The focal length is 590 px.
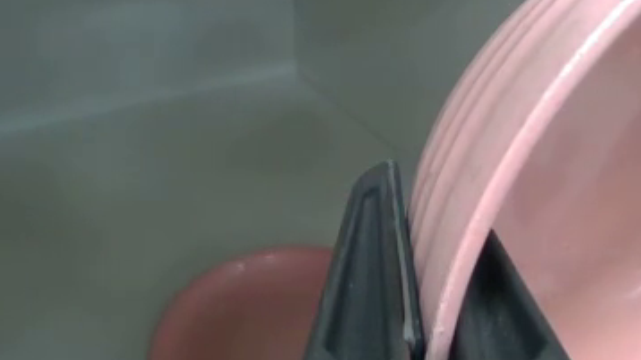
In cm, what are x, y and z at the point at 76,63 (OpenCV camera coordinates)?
(-26.0, -12.4, 66.0)

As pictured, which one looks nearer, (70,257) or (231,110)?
(70,257)

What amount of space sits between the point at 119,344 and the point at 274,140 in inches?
11.14

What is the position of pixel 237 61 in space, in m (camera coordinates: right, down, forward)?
(-0.101, -0.144, 0.741)

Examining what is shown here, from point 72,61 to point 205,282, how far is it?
371 mm

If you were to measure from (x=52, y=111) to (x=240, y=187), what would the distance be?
226mm

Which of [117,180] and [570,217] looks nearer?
[570,217]

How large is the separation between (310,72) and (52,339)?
18.19 inches

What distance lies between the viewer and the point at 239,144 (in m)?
0.59

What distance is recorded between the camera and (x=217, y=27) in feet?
2.36

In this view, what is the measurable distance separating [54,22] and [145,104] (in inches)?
4.81

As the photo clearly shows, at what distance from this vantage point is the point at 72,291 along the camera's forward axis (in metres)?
0.41

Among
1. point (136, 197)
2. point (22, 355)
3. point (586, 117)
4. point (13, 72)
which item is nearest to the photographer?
point (586, 117)

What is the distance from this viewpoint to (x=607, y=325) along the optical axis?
0.16 m

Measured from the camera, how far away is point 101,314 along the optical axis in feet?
1.29

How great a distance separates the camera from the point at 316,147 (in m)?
0.60

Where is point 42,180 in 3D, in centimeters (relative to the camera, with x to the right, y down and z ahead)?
(-23.1, 0.1, 51.1)

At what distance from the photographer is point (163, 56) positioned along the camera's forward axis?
0.70 meters

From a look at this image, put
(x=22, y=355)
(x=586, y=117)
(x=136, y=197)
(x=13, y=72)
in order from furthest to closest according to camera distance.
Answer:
(x=13, y=72) → (x=136, y=197) → (x=22, y=355) → (x=586, y=117)

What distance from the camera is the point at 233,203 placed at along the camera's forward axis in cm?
51.0

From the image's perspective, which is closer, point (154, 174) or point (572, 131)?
point (572, 131)

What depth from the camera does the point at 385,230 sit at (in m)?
0.10

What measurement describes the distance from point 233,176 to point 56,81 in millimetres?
244
